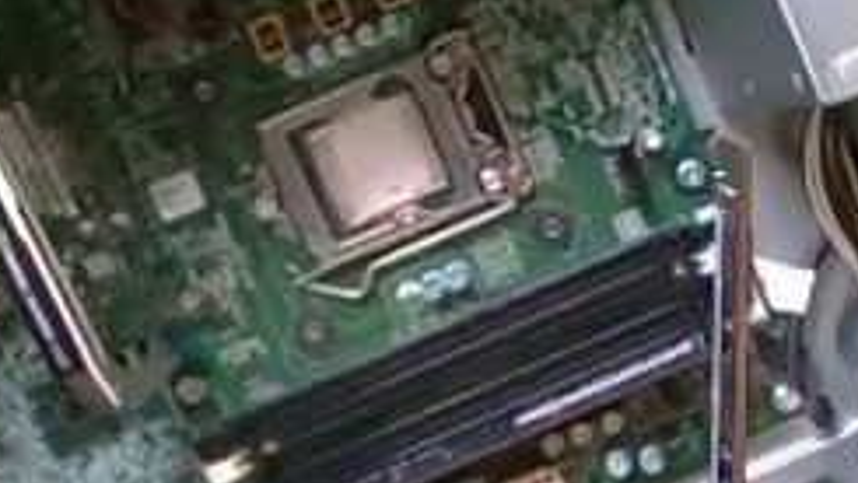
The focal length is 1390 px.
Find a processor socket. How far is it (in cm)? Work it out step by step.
Location: (404, 159)
Edge pixels: (291, 218), (507, 117)
Size in the image = √((507 − 291)² + (218 − 117)²) = 238 px
Actual size ≈ 6.8 cm
Distance = focal length × actual size / size in the image = 1390 × 6.8 / 238 = 39.7 cm
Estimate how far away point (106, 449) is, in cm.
39.9
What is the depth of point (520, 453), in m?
0.40
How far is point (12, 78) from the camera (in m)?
0.34
